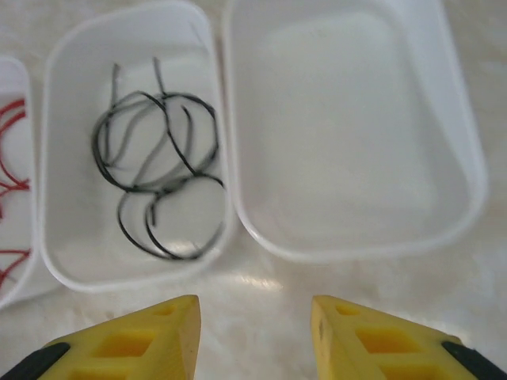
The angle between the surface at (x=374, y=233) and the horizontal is 2 deg.
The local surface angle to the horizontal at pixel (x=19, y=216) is 0 deg.
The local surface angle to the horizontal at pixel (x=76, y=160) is 81 deg.
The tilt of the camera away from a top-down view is 18 deg.
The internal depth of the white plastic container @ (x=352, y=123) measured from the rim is 6 centimetres.
